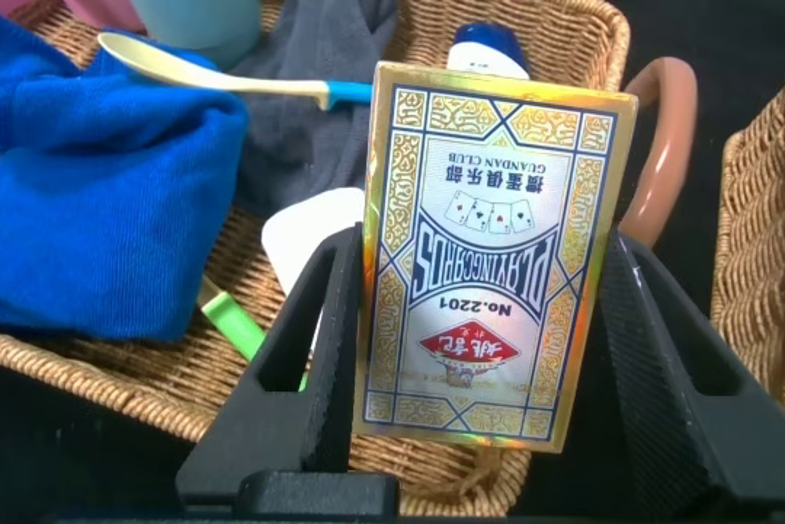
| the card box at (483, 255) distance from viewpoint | 12.4 centimeters |
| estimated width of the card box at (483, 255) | 6.2 centimeters |
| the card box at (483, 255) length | 10.0 centimeters |
